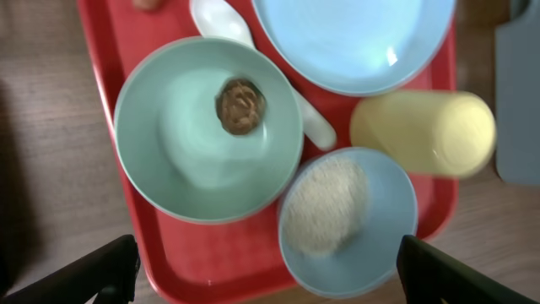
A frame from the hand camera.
Operator: distance left right from fingers to the red tray at column 213, row 264? A rough figure will do.
Robot: Left by 5 centimetres
Operator: distance left right from fingers to the pale mint bowl at column 208, row 174? A rough figure will do.
Robot: Left by 5 centimetres
Operator: distance left right from fingers to the spoon at column 220, row 22? A rough figure will do.
Robot: Left by 4 centimetres
Operator: distance left right from fingers to the blue bowl at column 359, row 45? A rough figure will do.
Robot: Right by 8 centimetres
